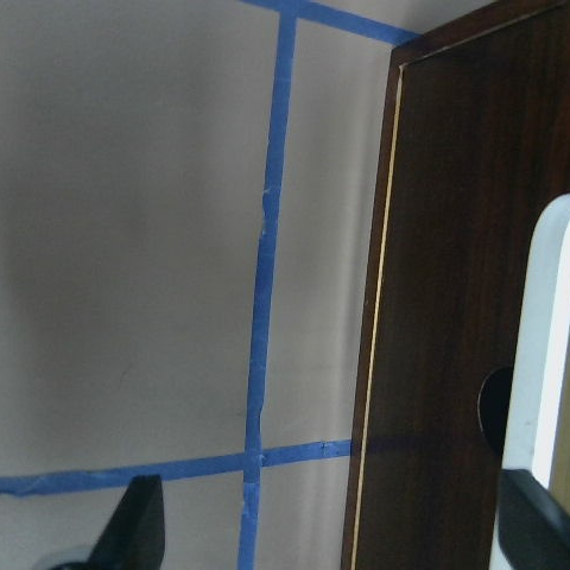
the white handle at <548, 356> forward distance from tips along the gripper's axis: 0.010 m
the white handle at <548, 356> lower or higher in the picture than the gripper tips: Higher
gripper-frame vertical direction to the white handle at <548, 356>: Up
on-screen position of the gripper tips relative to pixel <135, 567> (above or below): Above
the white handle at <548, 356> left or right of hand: Right
